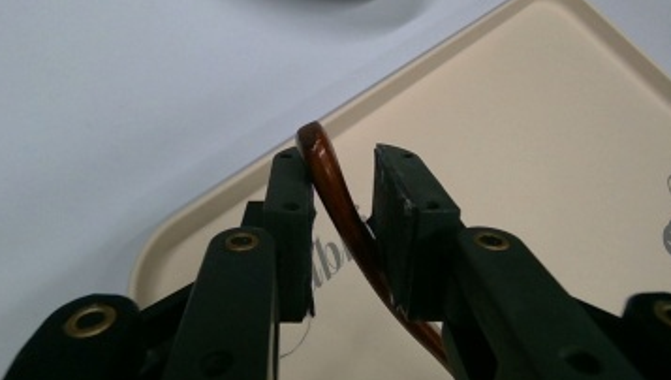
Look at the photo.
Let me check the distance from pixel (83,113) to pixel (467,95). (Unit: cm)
20.6 centimeters
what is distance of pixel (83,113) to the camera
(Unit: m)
0.168 meters
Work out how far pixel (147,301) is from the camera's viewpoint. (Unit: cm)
14.5 centimeters
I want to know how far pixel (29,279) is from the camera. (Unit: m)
0.139 meters
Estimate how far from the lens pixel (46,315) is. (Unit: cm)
13.7 centimeters
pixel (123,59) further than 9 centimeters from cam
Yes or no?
Yes
